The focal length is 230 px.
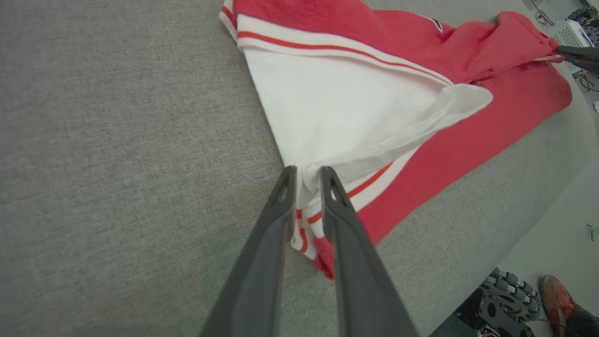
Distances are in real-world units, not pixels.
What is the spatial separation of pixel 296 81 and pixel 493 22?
36.3cm

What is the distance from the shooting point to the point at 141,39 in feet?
0.439

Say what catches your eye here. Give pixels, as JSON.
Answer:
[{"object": "shoe", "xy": [557, 299]}]

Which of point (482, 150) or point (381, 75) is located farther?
point (482, 150)

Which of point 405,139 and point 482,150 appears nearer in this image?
point 405,139

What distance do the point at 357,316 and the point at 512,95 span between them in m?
0.334

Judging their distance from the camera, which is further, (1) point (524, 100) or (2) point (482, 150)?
(1) point (524, 100)

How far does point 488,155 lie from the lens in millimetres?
214

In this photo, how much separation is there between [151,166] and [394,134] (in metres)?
0.145

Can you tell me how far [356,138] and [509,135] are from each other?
0.678ft

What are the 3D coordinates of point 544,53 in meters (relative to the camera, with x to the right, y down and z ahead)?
(0.322, -0.141, 0.281)

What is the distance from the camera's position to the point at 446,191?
0.623ft

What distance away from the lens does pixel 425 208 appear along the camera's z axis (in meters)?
0.178

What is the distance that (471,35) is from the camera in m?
0.233

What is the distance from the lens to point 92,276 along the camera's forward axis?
10.0 cm

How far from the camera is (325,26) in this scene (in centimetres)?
15.7

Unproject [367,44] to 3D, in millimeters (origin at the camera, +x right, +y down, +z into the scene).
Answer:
(50, -85, 165)

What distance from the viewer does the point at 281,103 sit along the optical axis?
14.3 centimetres
